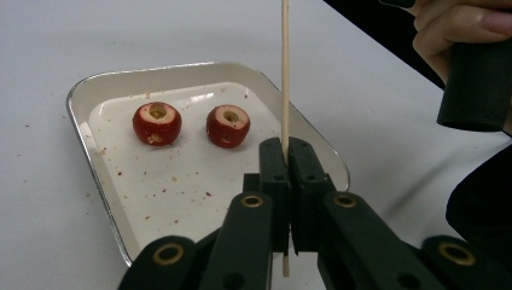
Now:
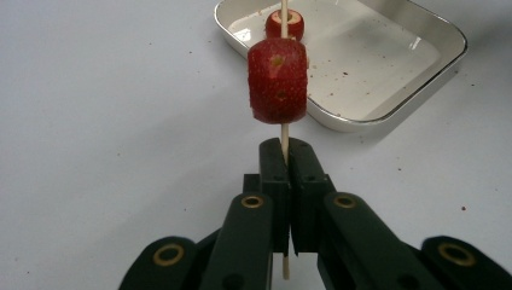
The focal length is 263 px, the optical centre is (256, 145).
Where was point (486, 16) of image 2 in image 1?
[384, 147]
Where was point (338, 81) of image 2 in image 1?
[194, 201]
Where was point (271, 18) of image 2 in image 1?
[139, 113]
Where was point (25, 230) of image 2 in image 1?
out of view
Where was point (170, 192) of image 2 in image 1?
out of view
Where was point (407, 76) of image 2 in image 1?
hidden
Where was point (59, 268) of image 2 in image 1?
out of view
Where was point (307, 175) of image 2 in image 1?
on the gripper
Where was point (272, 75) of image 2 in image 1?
moved
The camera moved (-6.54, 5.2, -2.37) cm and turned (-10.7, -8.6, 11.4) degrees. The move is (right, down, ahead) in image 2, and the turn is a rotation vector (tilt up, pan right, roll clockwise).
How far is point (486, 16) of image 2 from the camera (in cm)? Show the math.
Match in image 1: (384, 147)
Lens distortion: small
With the camera's turn undone = (384, 147) rotated by (10.7, 8.6, -11.4) degrees = (434, 63)
Disparity in x = 434 - 486 = -52 px
Pixels from centre = 434 - 256 = 178 px
Depth = (focal length × move right - pixels from centre × move ahead) / disparity = (263 × (-6.54) - 178 × (-2.37)) / (-52) = (-1720.02 - (-421.86)) / (-52) = -1298.16 / (-52) = 25.0 cm
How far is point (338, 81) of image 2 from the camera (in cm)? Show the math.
Match in image 1: (194, 201)
Lens distortion: small
With the camera's turn undone = (194, 201) rotated by (10.7, 8.6, -11.4) degrees = (242, 157)
Disparity in x = 242 - 338 = -96 px
Pixels from centre = 242 - 256 = -14 px
Depth = (focal length × move right - pixels from centre × move ahead) / disparity = (263 × (-6.54) - (-14) × (-2.37)) / (-96) = (-1720.02 - 33.18) / (-96) = -1753.2 / (-96) = 18.3 cm
